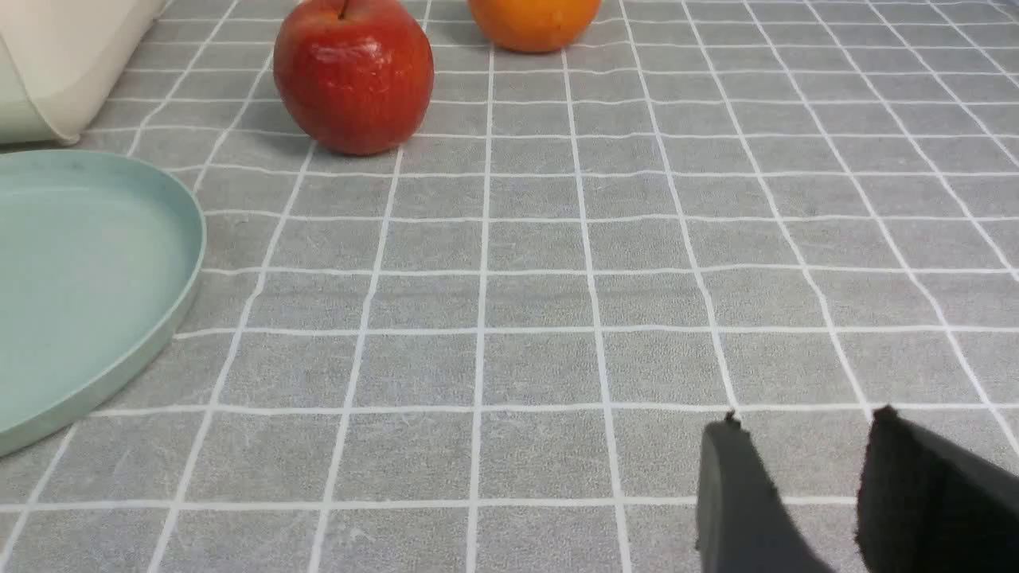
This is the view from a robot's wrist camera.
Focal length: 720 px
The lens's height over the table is 0.21 m.
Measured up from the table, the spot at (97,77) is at 0.03 m.
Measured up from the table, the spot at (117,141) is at 0.00 m.
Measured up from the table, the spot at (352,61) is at 0.06 m.
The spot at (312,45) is 0.06 m above the table.
